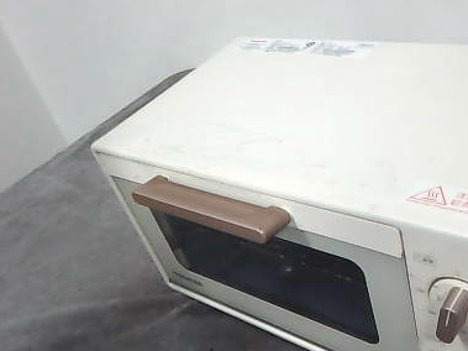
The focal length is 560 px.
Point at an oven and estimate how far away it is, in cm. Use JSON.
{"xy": [389, 204], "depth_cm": 31.2}
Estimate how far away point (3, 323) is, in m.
0.653
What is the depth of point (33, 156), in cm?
162.0
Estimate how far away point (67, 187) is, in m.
0.866
